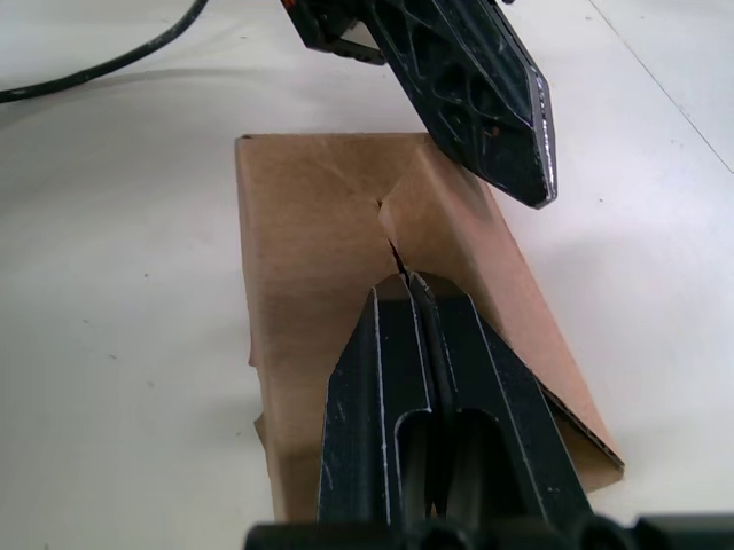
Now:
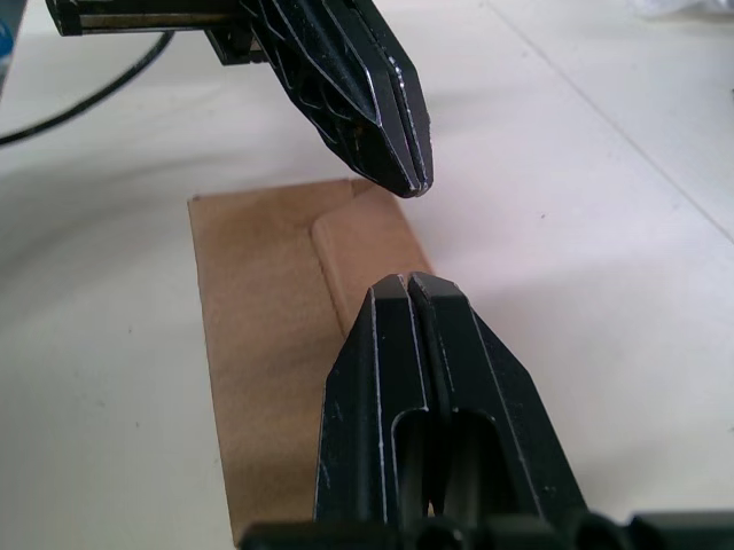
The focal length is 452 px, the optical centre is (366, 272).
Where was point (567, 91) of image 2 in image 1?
[633, 56]
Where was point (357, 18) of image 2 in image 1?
moved
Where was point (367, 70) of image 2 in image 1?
moved
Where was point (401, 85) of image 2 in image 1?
moved
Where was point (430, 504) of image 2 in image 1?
on the gripper
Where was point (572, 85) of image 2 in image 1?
[639, 50]
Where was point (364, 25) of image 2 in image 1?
moved
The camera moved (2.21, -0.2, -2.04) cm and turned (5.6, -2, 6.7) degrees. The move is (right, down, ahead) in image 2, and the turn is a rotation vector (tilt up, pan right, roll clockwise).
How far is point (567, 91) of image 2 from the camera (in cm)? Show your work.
Match in image 1: (633, 56)
Lens distortion: small
Without the rotation = (633, 56) rotated by (-5.6, 2, -6.7) degrees = (618, 75)
Parallax in x = 618 − 567 = 51 px
Pixels from centre = 618 − 366 = 252 px
Depth = (focal length × move right − pixels from centre × move ahead) ÷ parallax = (452 × 2.21 − 252 × (-2.04)) ÷ 51 = (998.92 − (-514.08)) ÷ 51 = 1513 ÷ 51 = 29.7 cm
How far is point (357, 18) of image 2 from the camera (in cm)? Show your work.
Match in image 1: it moved, so can't triangulate
Estimated depth ≈ 11.1 cm
